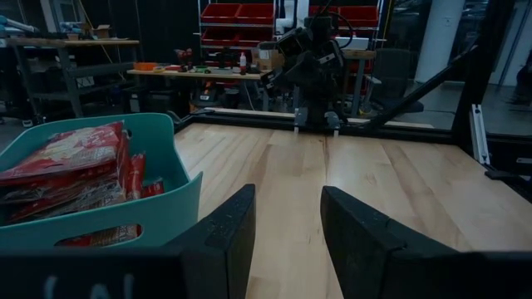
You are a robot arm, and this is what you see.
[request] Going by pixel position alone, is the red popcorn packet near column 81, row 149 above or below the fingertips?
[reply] above
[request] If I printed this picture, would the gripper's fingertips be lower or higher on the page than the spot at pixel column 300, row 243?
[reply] higher
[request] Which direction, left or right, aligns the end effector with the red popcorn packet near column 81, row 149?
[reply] left
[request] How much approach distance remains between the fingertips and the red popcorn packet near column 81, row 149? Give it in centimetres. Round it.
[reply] 18
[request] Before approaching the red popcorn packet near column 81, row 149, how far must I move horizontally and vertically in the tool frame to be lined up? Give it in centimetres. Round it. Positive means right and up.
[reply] -21, -4
